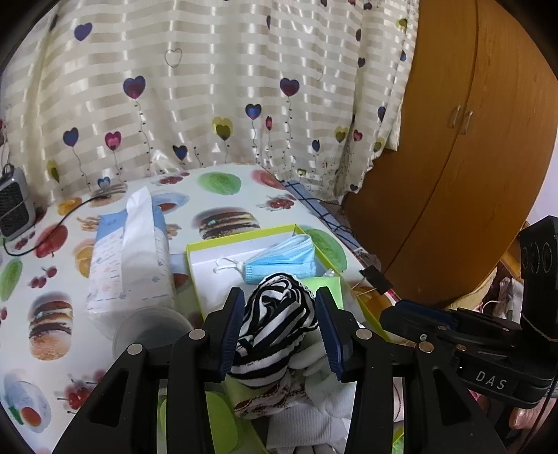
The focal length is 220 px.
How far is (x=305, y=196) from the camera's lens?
28.96 inches

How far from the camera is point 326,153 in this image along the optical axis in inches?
31.08

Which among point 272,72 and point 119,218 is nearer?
point 119,218

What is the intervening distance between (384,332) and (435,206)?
0.744 m

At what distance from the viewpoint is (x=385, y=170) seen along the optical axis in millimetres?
832

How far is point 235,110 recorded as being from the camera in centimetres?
50.3

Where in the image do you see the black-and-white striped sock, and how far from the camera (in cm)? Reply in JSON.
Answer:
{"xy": [276, 321], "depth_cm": 12.0}

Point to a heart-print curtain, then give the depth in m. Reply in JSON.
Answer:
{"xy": [209, 87], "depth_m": 0.437}

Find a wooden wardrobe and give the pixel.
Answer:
(453, 139)

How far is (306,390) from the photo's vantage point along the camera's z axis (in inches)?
4.05

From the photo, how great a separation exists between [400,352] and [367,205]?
99.1 centimetres

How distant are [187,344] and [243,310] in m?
0.045

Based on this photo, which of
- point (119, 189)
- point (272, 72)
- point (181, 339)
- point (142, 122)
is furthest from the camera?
point (272, 72)

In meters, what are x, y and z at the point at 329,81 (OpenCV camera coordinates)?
(0.175, -0.533, 0.578)

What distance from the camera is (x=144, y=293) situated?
141 millimetres

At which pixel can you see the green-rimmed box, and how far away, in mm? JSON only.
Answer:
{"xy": [241, 235], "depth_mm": 260}

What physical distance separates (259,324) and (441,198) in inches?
33.67

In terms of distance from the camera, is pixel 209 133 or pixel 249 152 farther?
pixel 249 152

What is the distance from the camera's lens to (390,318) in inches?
4.89

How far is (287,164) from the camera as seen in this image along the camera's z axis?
0.753m

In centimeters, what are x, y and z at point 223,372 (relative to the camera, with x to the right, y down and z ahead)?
(-2.0, 5.0, 6.7)
